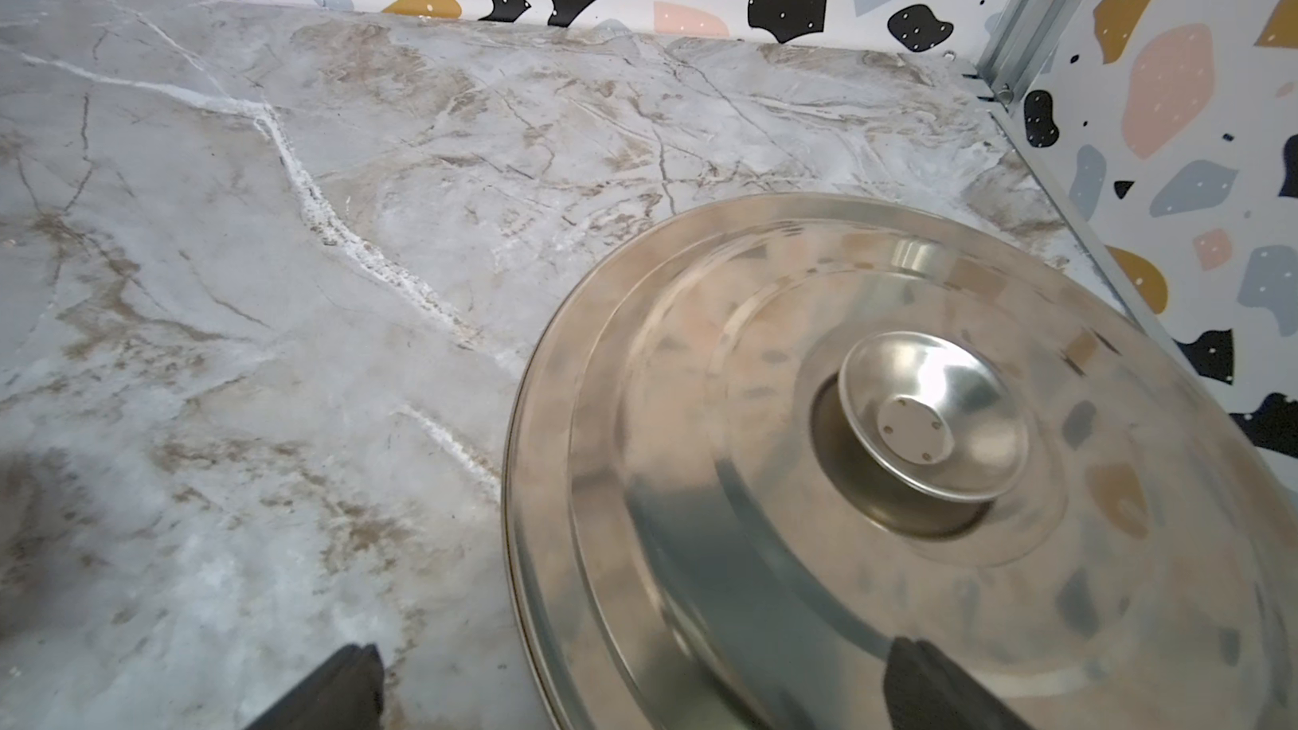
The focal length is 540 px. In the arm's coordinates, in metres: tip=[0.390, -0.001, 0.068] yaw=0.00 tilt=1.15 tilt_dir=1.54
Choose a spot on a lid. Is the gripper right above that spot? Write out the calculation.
Lid: at (713, 552)
Spot straight below the gripper: (627, 718)
Gap right in the picture ≈ 0.022 m
Gap up in the picture ≈ 0.036 m
Picture right, in the arm's axes = (cos(yaw), sin(yaw)) = (cos(0.00), sin(0.00)) = (1.000, 0.000)
Picture up, in the arm's axes = (-sin(yaw), cos(yaw)) = (0.000, 1.000)
Move = gap right · picture right + gap up · picture up = 0.022 · (1.000, 0.000) + 0.036 · (0.000, 1.000) = (0.022, 0.036) m
Target = tip + move = (0.390, -0.001) + (0.022, 0.036) = (0.412, 0.035) m
Distance to move = √(0.022² + 0.036²) = 0.042 m
Lined up (within 0.02 m)? 0.042 ≥ 0.02, so no
